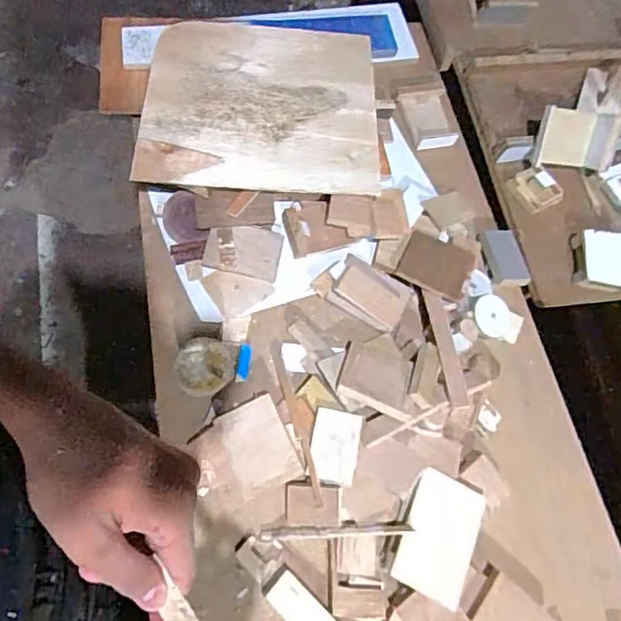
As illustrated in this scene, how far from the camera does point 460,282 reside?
75.4cm

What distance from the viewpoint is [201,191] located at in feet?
2.380

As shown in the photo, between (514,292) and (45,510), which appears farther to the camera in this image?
(514,292)

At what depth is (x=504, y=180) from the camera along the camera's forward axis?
84.1 cm

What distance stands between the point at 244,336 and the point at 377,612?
340mm

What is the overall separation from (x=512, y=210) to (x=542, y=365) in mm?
220

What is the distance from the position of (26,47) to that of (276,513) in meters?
1.565

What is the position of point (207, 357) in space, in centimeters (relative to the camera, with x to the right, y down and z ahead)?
(-12.9, 5.4, 67.6)

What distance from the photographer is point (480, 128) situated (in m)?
0.873

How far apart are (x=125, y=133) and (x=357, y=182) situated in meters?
1.051

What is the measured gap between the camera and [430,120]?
0.868 meters

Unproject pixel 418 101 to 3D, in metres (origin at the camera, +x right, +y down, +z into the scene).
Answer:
(0.171, -0.341, 0.877)

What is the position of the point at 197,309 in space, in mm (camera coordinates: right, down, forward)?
(-155, -5, 733)

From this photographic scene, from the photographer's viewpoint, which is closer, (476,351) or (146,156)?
(146,156)

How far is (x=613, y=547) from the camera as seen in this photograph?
74.9 centimetres

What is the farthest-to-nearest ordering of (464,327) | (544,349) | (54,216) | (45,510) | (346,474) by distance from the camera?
1. (54,216)
2. (544,349)
3. (464,327)
4. (346,474)
5. (45,510)

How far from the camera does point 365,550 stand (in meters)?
0.675

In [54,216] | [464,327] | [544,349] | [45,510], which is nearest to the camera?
[45,510]

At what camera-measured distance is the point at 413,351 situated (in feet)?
2.461

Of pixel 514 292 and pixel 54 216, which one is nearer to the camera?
pixel 514 292

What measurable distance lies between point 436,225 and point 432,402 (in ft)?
0.838

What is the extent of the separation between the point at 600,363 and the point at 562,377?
53 millimetres

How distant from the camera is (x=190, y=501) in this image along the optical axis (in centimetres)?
30.3
